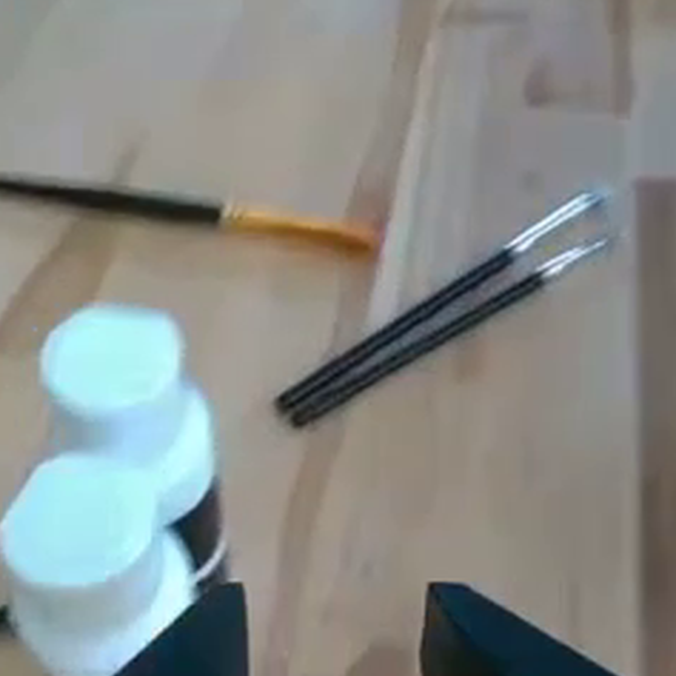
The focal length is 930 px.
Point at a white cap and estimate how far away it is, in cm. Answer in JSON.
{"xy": [112, 355], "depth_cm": 17.3}
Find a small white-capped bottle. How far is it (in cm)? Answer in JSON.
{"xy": [86, 551], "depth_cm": 14.8}
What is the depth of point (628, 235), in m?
0.330
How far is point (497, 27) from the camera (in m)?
0.410
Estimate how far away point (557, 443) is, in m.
0.278
